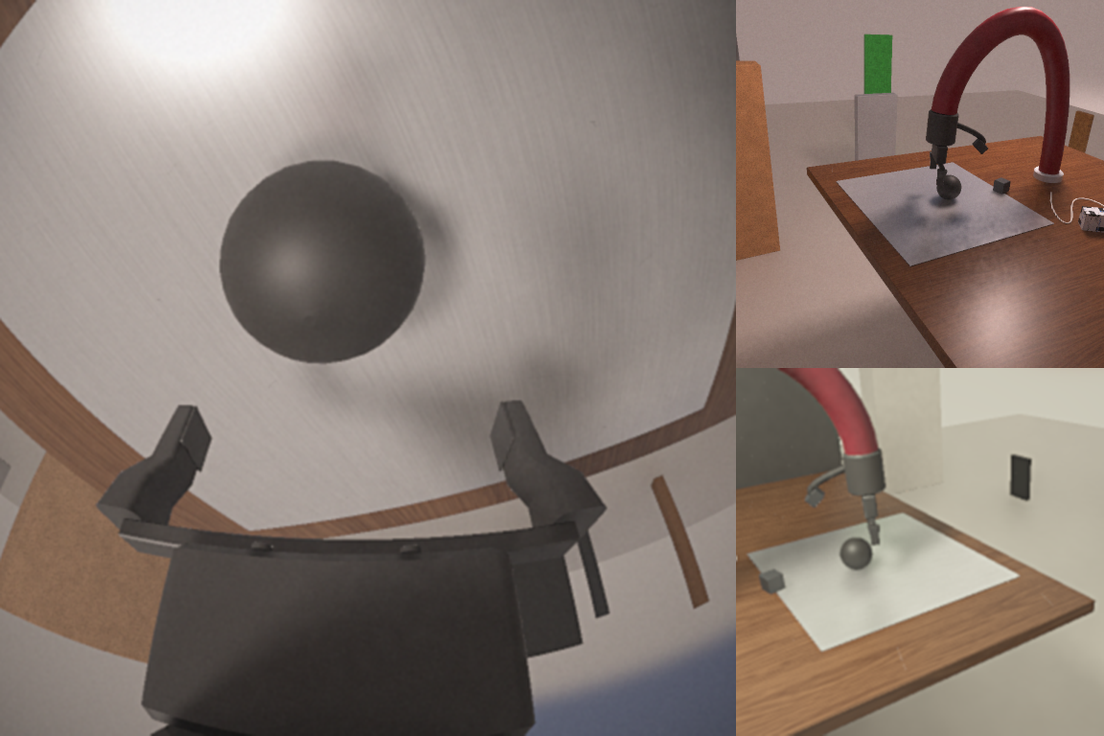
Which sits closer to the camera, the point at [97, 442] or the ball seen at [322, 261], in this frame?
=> the ball seen at [322, 261]
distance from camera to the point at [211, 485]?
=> about 0.289 m
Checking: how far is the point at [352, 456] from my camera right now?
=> about 0.254 m
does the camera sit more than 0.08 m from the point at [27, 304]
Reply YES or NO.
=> YES
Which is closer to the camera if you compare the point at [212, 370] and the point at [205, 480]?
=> the point at [212, 370]
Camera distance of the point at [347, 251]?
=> about 0.089 m
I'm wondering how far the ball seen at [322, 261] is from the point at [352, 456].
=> about 0.187 m
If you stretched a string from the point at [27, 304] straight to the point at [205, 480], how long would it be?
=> about 0.193 m
